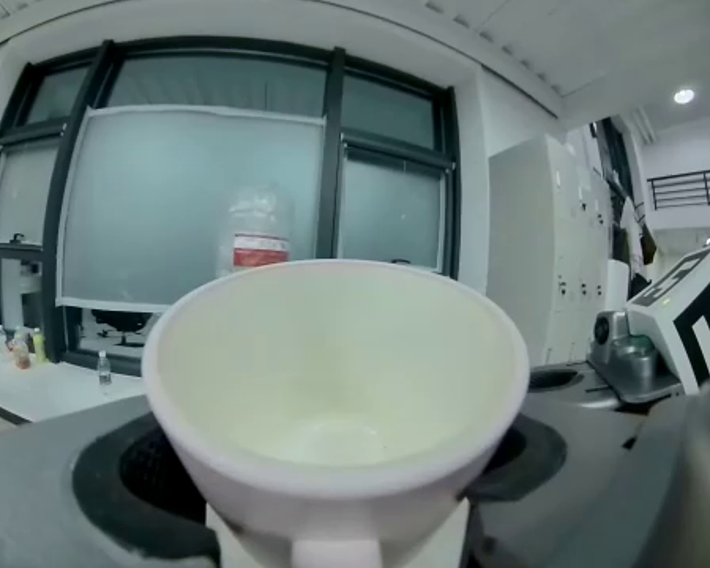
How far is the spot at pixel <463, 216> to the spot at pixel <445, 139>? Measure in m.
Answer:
Approx. 0.645 metres
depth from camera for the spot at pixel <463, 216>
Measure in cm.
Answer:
Approx. 152.5 centimetres
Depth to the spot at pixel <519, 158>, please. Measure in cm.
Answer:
Approx. 108.4 centimetres
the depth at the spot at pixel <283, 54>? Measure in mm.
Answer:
Approx. 1141 millimetres
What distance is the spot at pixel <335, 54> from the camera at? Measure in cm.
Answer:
Approx. 117.8 centimetres
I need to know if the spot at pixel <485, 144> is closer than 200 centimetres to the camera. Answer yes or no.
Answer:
Yes
